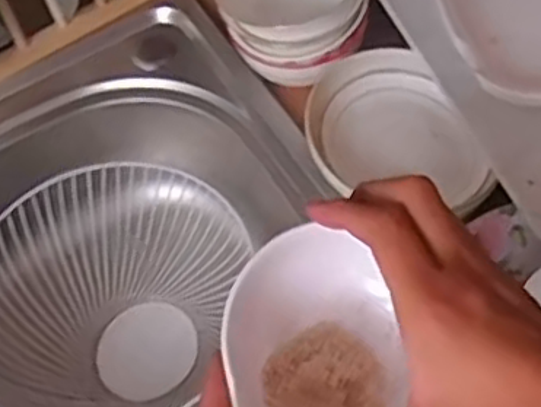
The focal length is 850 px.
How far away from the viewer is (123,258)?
0.804m

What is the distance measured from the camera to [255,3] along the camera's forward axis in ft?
2.194

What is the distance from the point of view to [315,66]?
65.4 cm

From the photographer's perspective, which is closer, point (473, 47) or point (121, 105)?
point (473, 47)

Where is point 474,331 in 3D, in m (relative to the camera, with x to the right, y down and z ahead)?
(0.082, 0.051, 0.337)

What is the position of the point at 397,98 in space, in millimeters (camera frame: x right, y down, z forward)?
(95, -79, 634)

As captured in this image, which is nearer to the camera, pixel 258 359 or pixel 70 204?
pixel 258 359

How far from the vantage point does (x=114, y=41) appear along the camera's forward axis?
770mm

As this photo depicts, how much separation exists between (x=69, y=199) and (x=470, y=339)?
50.5 centimetres

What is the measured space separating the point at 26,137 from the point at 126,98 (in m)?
0.095

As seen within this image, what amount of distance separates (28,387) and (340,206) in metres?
0.446

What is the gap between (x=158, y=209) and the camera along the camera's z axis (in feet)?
2.646

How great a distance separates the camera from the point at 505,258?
23.81 inches

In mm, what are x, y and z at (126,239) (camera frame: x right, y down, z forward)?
(-134, 34, 803)

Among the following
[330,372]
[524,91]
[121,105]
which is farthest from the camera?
[121,105]

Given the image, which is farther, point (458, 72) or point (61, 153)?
point (61, 153)

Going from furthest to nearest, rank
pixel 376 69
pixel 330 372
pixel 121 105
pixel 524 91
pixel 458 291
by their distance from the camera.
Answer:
pixel 121 105, pixel 376 69, pixel 524 91, pixel 330 372, pixel 458 291

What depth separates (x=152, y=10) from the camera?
2.516ft

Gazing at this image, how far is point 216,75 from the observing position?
0.741m

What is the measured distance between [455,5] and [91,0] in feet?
1.119

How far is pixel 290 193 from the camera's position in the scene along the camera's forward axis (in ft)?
2.257

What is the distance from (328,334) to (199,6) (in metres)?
0.448

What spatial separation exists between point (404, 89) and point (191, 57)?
215 millimetres
